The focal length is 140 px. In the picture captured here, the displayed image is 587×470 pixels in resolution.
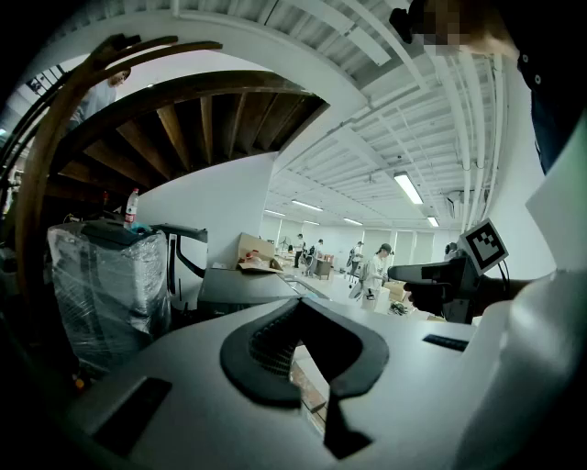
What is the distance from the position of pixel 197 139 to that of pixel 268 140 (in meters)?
0.902

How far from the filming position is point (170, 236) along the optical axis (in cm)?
104.0

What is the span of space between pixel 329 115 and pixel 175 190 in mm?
1919

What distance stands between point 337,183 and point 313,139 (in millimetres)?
1678

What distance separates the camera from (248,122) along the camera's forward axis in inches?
44.22

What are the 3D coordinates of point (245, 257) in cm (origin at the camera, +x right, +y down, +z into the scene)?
(-52.4, 25.9, 141.4)

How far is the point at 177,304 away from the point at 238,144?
1.950 metres

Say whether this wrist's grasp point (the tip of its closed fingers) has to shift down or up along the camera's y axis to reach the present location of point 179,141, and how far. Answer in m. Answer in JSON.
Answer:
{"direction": "up", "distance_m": 0.841}

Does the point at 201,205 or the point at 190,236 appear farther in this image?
the point at 201,205

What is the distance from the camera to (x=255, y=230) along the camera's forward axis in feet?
6.729

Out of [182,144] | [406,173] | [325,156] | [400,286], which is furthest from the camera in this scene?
[400,286]

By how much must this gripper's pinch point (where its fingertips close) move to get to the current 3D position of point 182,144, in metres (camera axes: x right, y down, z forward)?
(-1.036, -0.861, 0.822)

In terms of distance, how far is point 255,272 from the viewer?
3.752 feet

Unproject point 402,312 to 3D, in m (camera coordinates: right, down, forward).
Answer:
(2.658, 1.974, 2.662)

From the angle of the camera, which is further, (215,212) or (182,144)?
(215,212)

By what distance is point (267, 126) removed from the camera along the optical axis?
133.8cm

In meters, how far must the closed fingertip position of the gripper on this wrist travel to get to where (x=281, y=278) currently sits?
1.051

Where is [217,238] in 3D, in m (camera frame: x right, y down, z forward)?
(-1.046, 0.070, 1.748)

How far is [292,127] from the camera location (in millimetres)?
1491

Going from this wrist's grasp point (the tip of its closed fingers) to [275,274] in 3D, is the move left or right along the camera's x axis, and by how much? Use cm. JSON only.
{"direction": "left", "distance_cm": 18.0}

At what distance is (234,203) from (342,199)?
2.954 m

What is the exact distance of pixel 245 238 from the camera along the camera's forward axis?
1906 millimetres

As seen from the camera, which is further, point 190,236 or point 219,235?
point 219,235

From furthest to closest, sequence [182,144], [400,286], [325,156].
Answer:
[400,286]
[325,156]
[182,144]

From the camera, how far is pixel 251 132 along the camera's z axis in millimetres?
1282

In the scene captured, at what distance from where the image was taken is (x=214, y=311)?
0.546m

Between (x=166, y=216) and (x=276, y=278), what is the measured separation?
5.185 ft
